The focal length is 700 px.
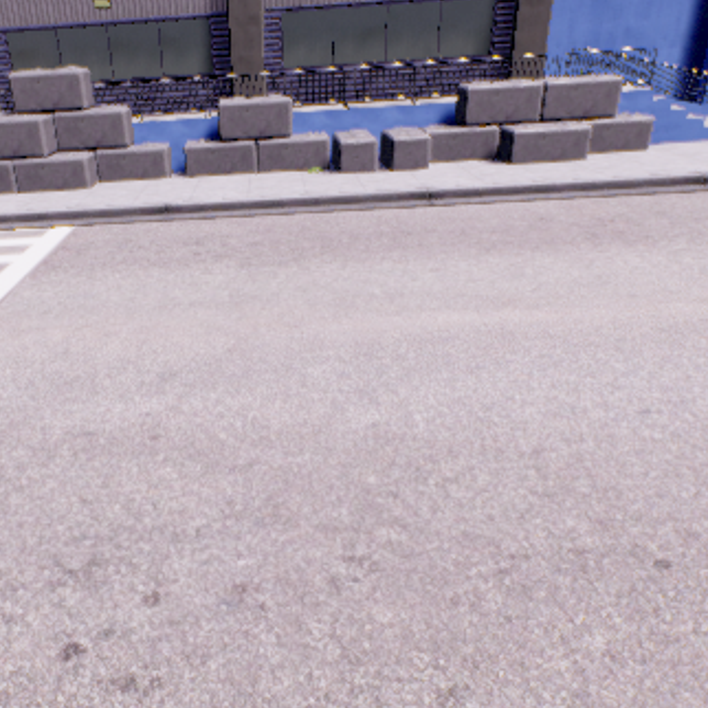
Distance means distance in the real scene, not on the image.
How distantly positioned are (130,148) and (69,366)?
41.3 feet

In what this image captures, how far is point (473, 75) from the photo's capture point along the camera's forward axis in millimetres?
21014

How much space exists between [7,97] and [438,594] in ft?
70.6

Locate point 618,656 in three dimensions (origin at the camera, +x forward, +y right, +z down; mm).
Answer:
(4472, 1598, 1884)

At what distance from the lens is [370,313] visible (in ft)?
33.6

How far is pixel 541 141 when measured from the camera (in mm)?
19733

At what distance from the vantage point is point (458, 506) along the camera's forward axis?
5.90m

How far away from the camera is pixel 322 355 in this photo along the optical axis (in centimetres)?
884

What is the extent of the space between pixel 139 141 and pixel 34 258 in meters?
8.07

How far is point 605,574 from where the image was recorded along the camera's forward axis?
519 centimetres

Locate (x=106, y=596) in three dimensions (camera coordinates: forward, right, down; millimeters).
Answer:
(4680, -1780, 1749)

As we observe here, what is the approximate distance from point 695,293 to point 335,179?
33.2 feet

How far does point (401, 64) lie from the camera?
67.6 ft

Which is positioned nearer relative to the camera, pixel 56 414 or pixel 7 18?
pixel 56 414

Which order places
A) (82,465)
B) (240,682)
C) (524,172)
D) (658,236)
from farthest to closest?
(524,172) → (658,236) → (82,465) → (240,682)

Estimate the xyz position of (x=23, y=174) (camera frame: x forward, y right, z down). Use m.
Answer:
(18.19, -8.85, -4.74)

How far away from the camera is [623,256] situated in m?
12.8

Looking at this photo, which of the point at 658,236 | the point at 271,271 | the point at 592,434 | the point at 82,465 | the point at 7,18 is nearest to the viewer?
the point at 82,465

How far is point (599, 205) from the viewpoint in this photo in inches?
644

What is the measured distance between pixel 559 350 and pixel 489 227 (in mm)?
6262

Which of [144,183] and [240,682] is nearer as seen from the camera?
[240,682]

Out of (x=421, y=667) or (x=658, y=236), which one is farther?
(x=658, y=236)

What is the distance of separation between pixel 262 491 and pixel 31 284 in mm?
7793
